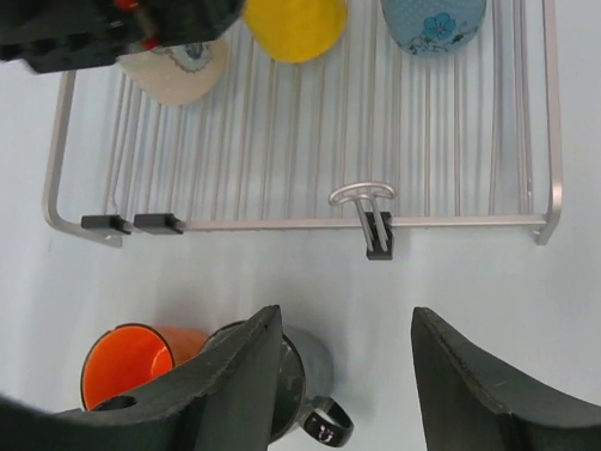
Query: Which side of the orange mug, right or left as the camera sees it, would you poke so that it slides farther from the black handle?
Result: Right.
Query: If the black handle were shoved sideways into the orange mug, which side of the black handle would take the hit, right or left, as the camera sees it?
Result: Left.
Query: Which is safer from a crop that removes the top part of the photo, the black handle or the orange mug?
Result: The black handle.
